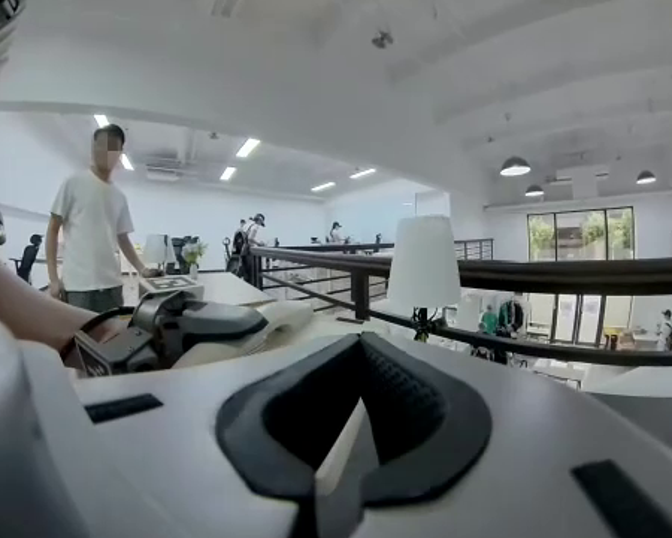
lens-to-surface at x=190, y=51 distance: 1.41m
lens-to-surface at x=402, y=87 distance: 2.82m
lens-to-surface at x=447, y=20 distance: 1.43m
